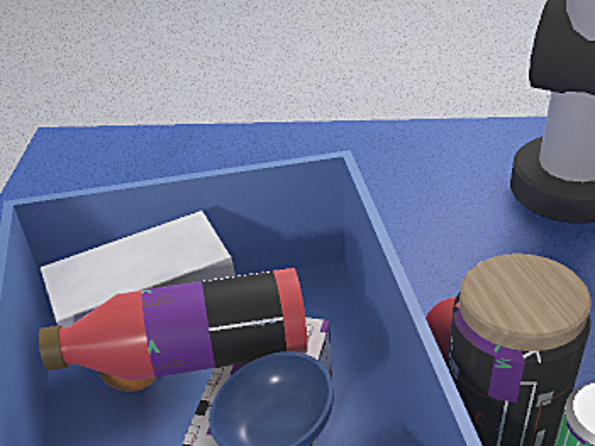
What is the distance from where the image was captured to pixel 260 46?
2.649 m

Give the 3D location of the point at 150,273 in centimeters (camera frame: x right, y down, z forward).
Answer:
(-11.5, 4.0, 61.0)

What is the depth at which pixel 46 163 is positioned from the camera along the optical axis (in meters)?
0.951

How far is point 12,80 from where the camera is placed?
255.2cm

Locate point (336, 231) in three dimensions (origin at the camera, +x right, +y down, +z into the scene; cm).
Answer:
(3.7, 0.9, 74.5)

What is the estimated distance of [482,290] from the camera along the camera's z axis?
502 millimetres

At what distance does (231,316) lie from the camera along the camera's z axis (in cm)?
52.2

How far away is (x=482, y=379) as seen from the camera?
0.499 meters

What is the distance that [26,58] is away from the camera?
105.40 inches

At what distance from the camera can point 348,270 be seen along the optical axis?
755 millimetres

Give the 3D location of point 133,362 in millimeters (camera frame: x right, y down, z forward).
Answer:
(-110, 93, 516)

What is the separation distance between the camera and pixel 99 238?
2.299ft
